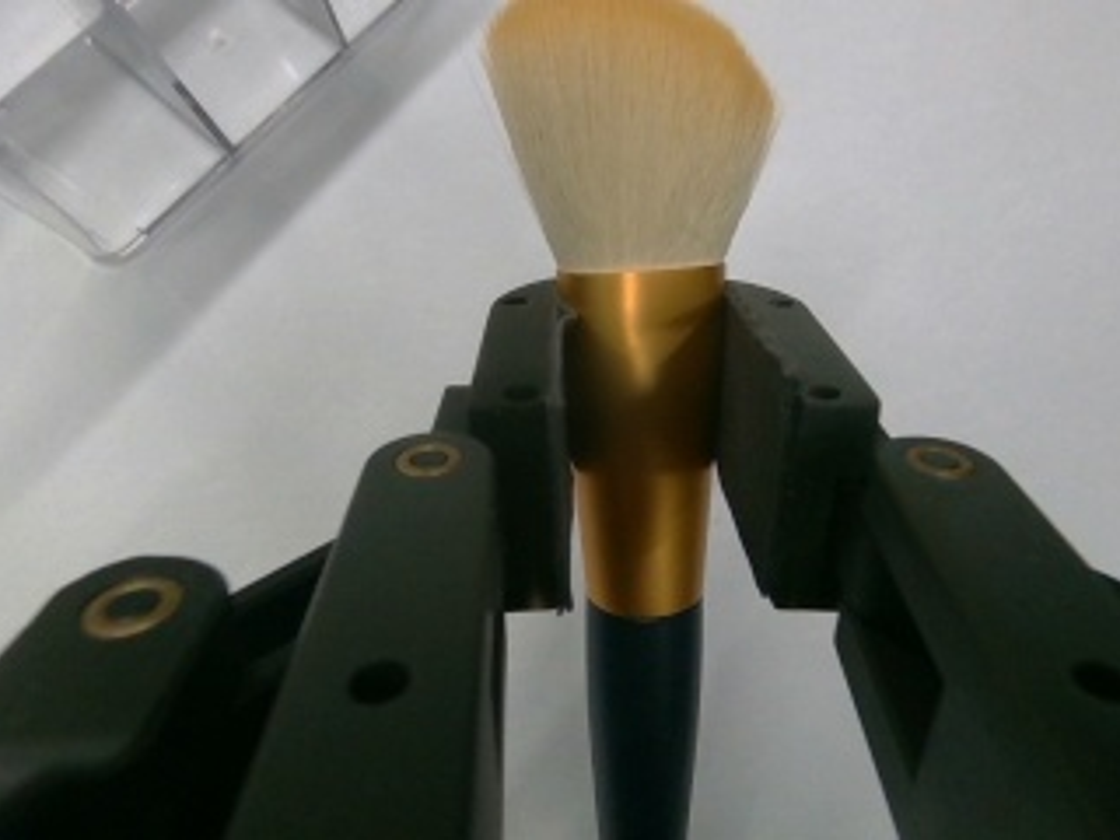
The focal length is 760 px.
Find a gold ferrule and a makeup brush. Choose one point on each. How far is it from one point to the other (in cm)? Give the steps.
Gold ferrule: at (645, 334), depth ~ 10.1 cm
Makeup brush: at (631, 89), depth ~ 9.1 cm
Gap across the image ~ 2.9 cm
Depth gap = 10.1 - 9.1 = 1.0 cm
Straight-line distance = sqrt(gap across the image**2 + depth gap**2) = sqrt(2.9**2 + 1.0**2) = 3.1 cm
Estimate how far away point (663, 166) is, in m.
0.094
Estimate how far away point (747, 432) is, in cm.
9.6
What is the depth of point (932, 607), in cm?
6.5
